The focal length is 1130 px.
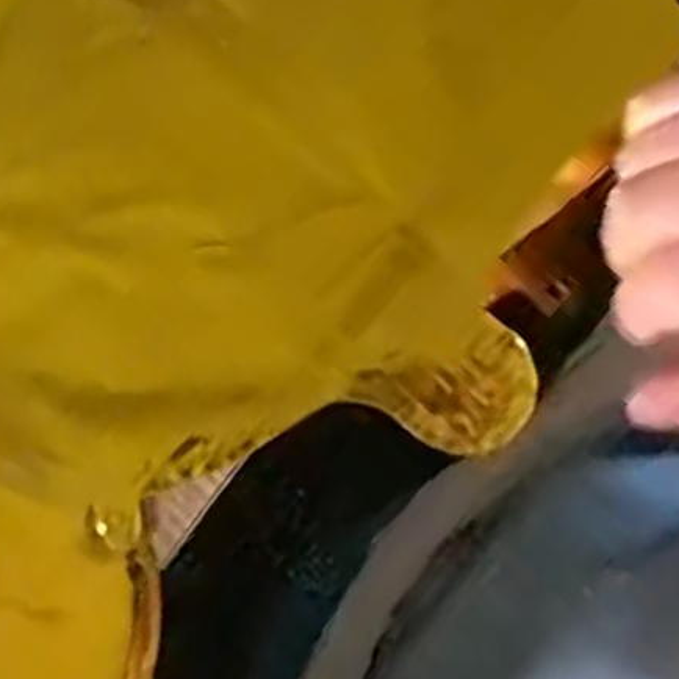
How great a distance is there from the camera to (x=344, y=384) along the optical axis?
1.081 feet

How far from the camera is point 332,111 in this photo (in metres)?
0.344

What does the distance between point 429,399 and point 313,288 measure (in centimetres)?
4.5

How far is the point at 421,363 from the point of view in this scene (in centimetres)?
33.1

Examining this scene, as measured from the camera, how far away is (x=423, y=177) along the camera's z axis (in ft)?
1.133

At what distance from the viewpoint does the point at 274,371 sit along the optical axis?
12.94 inches

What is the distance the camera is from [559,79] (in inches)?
14.03

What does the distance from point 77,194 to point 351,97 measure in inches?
3.52

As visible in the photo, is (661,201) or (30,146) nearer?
(661,201)

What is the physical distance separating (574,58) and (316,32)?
0.267 feet

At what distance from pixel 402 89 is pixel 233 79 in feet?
0.174

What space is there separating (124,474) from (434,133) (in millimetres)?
138

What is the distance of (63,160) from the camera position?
328 millimetres

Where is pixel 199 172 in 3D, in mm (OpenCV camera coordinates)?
(-42, -50, 333)

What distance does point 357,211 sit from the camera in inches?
13.35

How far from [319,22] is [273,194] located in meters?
0.059

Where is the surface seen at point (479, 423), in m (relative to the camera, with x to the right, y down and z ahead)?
(0.038, 0.022, 0.326)

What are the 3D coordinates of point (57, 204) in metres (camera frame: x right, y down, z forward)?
(-0.083, -0.040, 0.326)

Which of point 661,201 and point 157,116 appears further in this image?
point 157,116

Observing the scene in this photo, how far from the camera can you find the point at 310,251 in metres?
0.336

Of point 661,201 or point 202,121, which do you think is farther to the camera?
point 202,121
